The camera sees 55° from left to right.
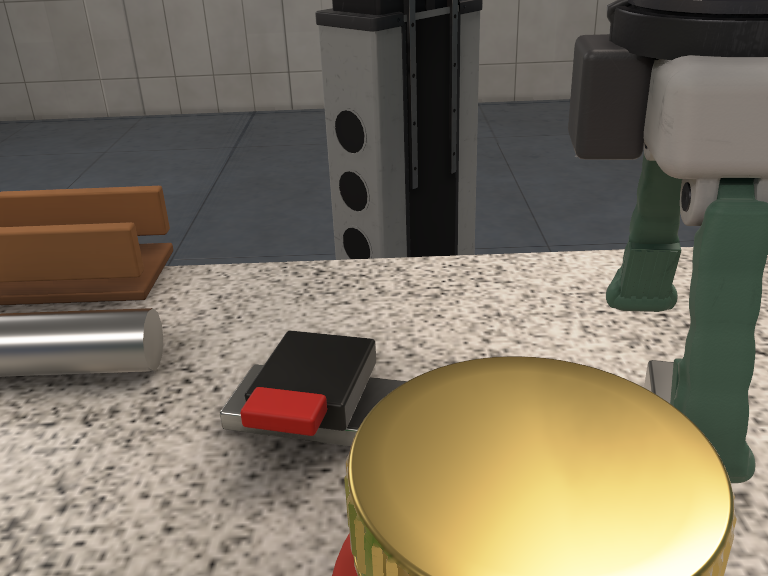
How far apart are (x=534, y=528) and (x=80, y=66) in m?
4.253

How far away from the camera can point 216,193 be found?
9.412 feet

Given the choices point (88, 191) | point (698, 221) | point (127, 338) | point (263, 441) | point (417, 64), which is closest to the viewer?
point (698, 221)

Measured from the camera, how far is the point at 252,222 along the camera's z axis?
2.595 metres

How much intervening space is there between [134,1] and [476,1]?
326.4 centimetres

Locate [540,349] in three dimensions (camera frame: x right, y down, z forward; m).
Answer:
(0.091, 0.036, 0.429)

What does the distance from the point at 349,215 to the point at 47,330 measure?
62.4 centimetres

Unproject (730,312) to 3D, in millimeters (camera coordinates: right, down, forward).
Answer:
(106, 8, 226)

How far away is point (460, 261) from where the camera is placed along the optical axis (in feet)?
1.758

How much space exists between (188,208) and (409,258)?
233.4cm

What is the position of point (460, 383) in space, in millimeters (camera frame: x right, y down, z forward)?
(15, 19, 147)

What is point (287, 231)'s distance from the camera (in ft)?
8.245

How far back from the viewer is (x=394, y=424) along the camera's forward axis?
0.447 ft

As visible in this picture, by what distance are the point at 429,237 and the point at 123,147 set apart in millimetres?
2810

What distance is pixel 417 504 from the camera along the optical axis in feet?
0.387

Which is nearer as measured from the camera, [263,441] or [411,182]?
[263,441]

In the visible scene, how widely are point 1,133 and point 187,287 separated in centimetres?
381.0

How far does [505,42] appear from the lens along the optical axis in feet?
12.539

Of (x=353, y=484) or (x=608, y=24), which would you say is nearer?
(x=353, y=484)

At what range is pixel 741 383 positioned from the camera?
230 mm

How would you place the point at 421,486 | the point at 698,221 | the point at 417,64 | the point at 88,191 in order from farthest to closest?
1. the point at 417,64
2. the point at 88,191
3. the point at 698,221
4. the point at 421,486

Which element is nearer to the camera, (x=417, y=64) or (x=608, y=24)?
(x=417, y=64)

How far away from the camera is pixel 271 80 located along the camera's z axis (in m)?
3.902
